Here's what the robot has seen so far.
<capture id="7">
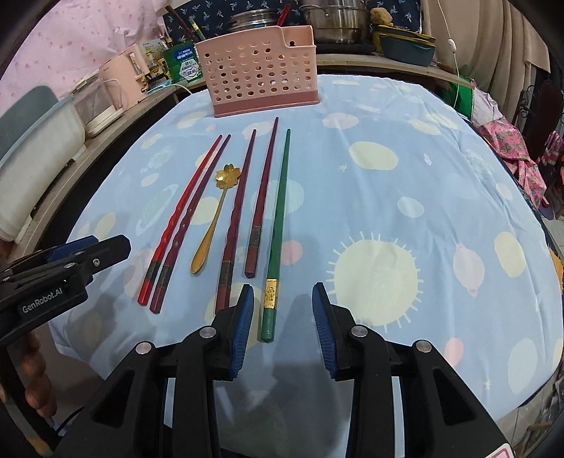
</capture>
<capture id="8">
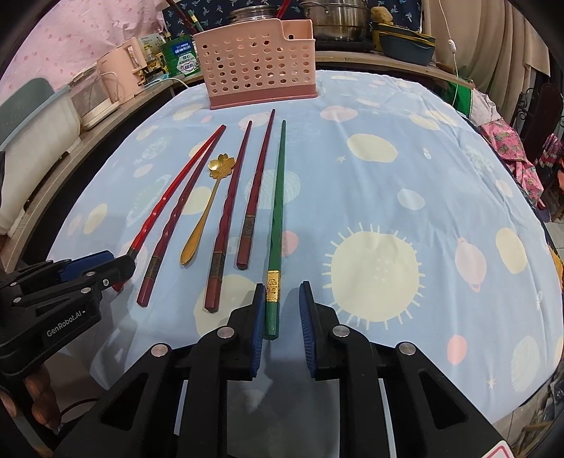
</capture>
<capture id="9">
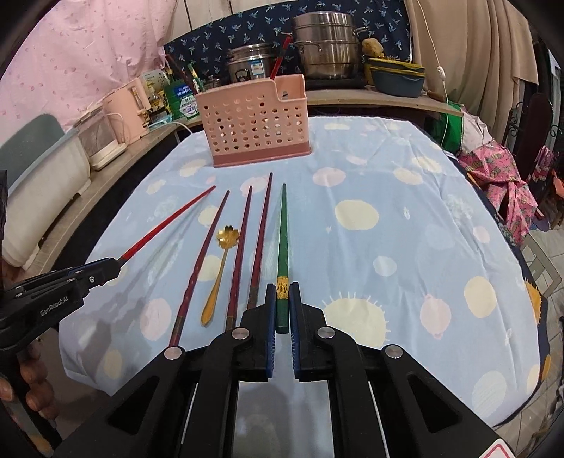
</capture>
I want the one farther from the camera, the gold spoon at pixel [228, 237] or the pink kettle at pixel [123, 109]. I'd go with the pink kettle.
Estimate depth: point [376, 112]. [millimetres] Close to 675 millimetres.
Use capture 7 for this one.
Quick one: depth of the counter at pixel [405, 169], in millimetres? Approximately 187 millimetres.
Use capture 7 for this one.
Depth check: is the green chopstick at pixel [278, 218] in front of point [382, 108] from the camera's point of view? Yep.
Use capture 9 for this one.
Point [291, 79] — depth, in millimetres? About 318 millimetres.
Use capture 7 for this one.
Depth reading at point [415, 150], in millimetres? The depth is 203 millimetres.
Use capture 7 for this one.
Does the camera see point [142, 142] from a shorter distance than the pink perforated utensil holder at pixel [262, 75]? Nope.
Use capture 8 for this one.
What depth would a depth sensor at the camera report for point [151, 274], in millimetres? Maybe 139 millimetres.
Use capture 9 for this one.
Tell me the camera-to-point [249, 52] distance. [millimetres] About 712 millimetres.
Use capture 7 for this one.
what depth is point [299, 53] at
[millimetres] 243 millimetres from the camera.
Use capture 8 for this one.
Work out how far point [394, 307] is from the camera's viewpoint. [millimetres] It's roughly 112 millimetres from the lens.
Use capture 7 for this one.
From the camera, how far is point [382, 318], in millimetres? It's roughly 117 millimetres from the lens.
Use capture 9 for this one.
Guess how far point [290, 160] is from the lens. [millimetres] 358 millimetres from the camera.
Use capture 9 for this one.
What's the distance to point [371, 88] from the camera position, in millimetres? Roughly 734 millimetres.
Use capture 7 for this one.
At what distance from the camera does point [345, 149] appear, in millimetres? That's 215 millimetres.
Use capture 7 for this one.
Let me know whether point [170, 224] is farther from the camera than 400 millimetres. Nope.
